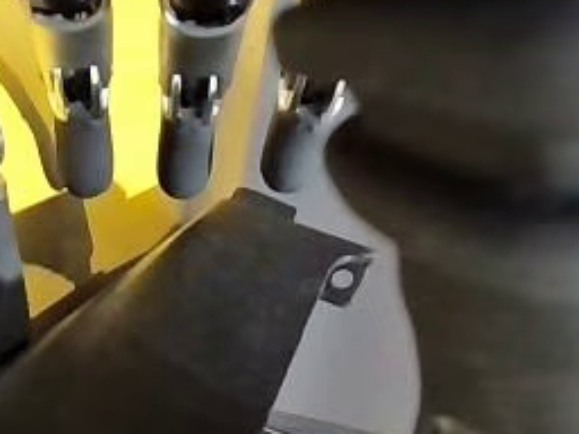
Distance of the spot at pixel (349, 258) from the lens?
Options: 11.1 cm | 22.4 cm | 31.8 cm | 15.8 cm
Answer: 15.8 cm
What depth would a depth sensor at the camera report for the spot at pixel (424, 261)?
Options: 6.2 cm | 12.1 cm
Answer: 6.2 cm
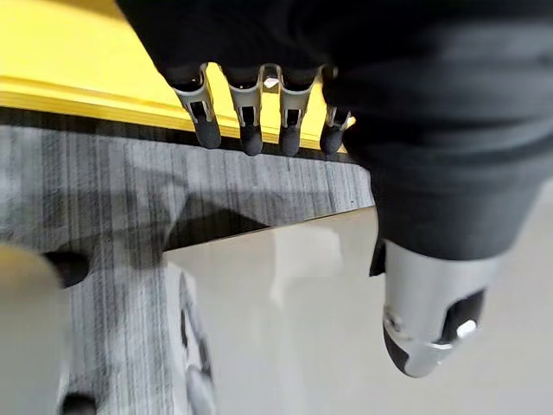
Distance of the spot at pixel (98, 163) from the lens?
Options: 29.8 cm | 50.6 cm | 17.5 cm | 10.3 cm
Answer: 50.6 cm
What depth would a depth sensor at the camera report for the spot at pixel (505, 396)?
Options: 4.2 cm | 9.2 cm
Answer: 9.2 cm
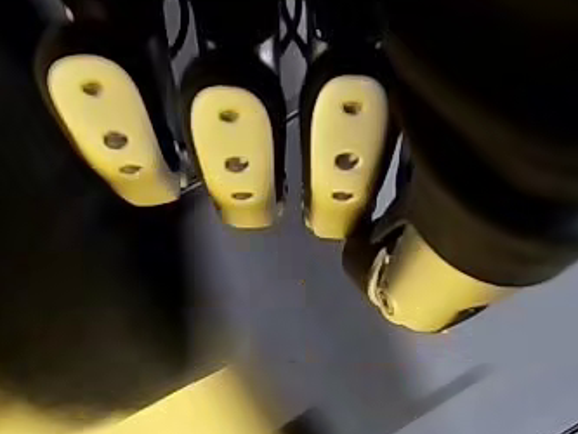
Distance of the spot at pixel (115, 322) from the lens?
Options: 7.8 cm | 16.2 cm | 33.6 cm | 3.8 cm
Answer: 16.2 cm
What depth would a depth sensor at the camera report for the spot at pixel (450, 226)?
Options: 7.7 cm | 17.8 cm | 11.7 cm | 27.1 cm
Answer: 7.7 cm
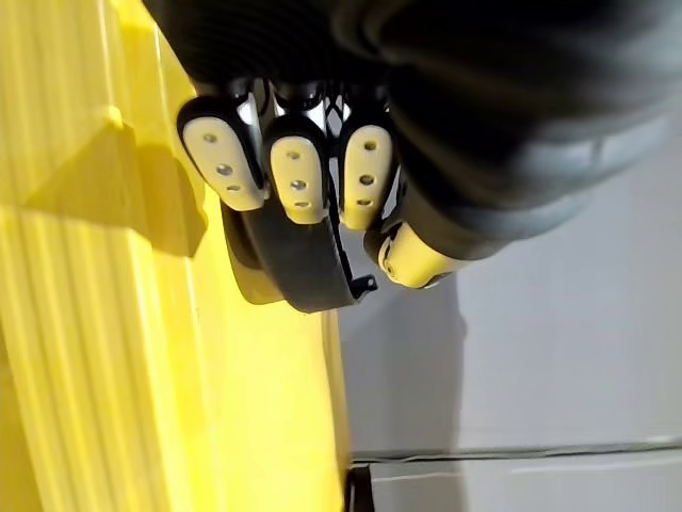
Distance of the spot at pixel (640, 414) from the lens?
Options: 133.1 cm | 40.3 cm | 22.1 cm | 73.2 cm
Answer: 73.2 cm
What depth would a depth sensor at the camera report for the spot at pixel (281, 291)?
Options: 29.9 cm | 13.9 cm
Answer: 13.9 cm
